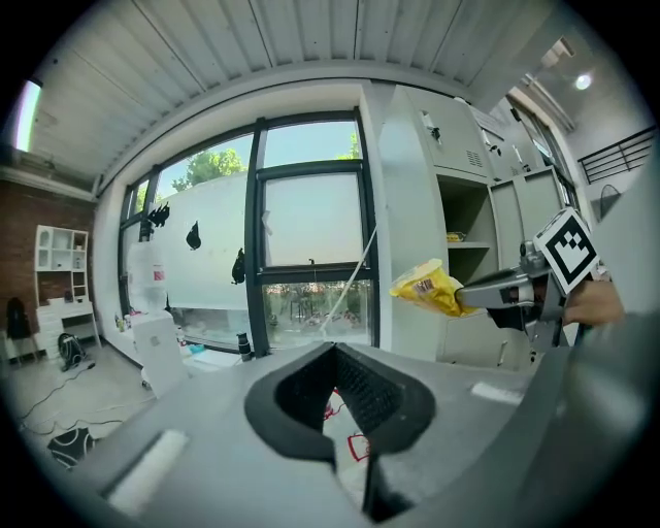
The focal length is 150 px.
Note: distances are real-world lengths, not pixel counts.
<question>Say how far the point at (x=331, y=141) is from the point at (x=290, y=129).</question>
<answer>0.443m.</answer>
<question>what depth is the point at (x=339, y=292) at</question>
<answer>1.176m.</answer>
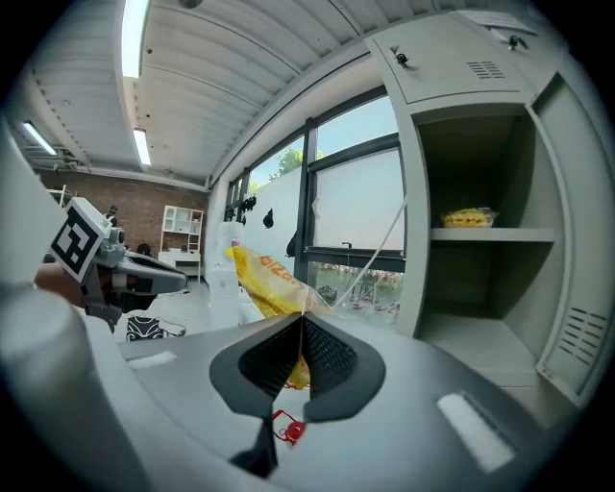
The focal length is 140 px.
<question>Say how far the point at (x=376, y=275) is from the point at (x=223, y=197).</question>
<answer>3.441m.</answer>
<question>what depth is the point at (x=376, y=275) at</question>
<answer>0.985m.</answer>
